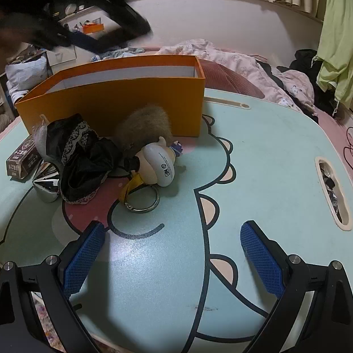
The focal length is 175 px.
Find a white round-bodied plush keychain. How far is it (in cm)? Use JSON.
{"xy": [160, 166], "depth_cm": 13.0}
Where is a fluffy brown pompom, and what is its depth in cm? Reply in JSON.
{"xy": [147, 124], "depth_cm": 15.1}
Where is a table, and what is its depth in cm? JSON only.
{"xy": [272, 143], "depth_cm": 18.3}
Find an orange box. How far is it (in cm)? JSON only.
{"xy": [116, 106], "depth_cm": 16.3}
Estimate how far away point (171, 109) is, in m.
0.168
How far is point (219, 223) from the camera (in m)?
0.123
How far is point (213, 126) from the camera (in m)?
0.206
